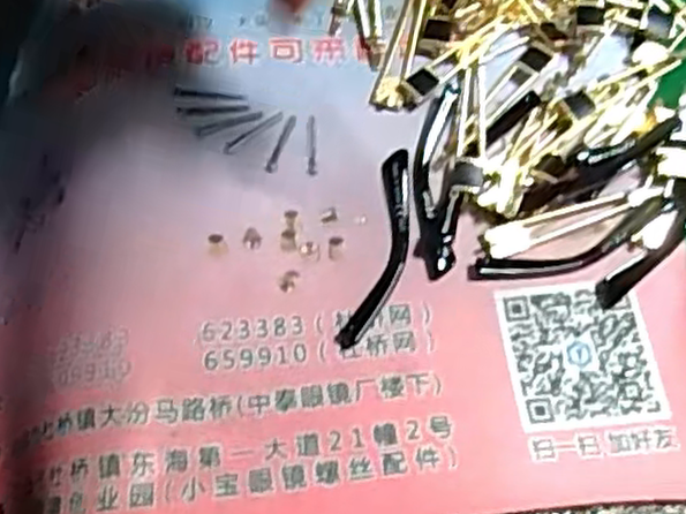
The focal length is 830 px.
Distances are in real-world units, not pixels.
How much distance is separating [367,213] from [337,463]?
3.46 inches

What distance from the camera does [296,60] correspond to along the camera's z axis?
317 millimetres

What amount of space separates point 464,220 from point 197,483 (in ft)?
0.414

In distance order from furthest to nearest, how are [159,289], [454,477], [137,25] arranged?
1. [137,25]
2. [159,289]
3. [454,477]

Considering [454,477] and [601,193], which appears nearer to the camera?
[454,477]

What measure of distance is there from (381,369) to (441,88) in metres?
0.109

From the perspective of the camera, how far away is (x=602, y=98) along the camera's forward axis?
311 mm

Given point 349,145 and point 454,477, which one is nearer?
point 454,477

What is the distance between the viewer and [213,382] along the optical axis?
27.1 centimetres

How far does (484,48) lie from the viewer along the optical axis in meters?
0.320

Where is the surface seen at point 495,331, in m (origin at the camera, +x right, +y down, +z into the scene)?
(0.051, 0.025, 0.282)

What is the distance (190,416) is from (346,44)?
0.501ft

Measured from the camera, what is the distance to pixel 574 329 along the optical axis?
282 mm

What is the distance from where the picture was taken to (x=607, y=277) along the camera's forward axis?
0.945 feet

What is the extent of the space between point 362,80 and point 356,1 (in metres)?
0.034

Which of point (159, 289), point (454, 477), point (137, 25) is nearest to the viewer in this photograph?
point (454, 477)

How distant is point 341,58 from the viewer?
0.320 metres

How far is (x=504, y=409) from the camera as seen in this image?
269 millimetres

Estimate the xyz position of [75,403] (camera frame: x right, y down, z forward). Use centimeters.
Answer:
(-8.7, 4.8, 26.8)

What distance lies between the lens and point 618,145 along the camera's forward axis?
0.990 feet

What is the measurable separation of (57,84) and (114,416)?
0.143 m

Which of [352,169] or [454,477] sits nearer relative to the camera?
[454,477]

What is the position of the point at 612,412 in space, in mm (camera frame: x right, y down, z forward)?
(87, 50, 271)
